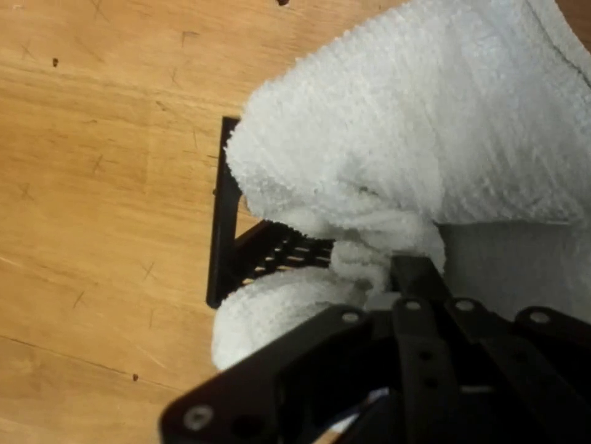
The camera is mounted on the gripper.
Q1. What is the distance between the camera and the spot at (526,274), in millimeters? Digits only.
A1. 153

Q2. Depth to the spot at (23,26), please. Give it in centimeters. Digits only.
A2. 33.2

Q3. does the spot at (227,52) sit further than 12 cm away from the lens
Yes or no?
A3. yes

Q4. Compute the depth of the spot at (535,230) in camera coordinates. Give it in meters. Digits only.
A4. 0.151

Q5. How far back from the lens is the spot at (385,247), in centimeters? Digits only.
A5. 16.1

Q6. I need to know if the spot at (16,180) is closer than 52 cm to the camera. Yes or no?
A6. yes

